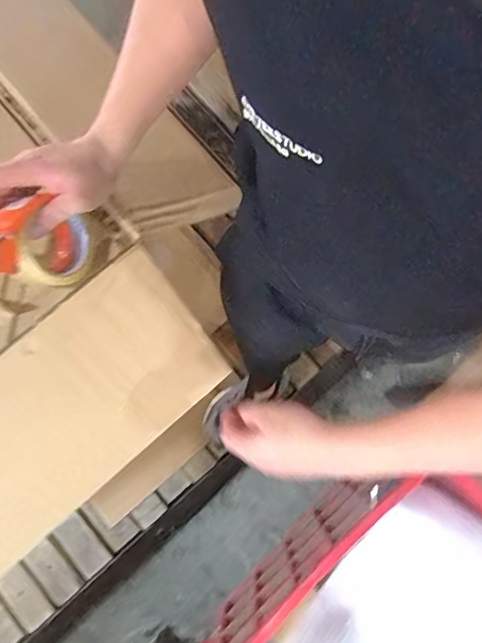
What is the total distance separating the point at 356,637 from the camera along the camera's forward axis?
2.937 feet

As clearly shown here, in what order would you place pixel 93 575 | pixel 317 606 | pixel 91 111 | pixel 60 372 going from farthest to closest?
pixel 93 575, pixel 317 606, pixel 91 111, pixel 60 372

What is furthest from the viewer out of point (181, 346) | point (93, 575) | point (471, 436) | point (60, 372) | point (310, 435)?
point (93, 575)

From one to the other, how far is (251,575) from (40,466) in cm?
72.6

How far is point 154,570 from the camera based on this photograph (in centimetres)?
191.4

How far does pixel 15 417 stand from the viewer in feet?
1.868

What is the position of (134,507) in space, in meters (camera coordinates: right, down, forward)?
(-0.306, 0.535, 1.413)

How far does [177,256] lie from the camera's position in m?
1.390

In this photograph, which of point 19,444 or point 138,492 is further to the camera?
point 138,492

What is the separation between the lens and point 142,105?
20.55 inches

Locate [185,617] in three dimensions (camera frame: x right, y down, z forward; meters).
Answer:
(-0.212, 1.119, 1.859)

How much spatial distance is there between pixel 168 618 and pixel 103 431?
5.208ft

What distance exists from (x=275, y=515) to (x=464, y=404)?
1.700 metres

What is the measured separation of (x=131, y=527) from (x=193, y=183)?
111.1 cm

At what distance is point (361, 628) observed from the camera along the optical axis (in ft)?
2.952

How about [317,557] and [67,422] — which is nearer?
[67,422]

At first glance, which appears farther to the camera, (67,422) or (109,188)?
(67,422)

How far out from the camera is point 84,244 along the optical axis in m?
0.569

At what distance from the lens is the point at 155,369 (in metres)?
0.630

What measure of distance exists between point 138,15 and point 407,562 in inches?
37.67

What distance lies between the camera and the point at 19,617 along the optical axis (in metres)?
1.354

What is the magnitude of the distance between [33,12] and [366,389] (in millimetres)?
1733

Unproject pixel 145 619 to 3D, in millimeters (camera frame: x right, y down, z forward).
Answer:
(-369, 1150, 1891)
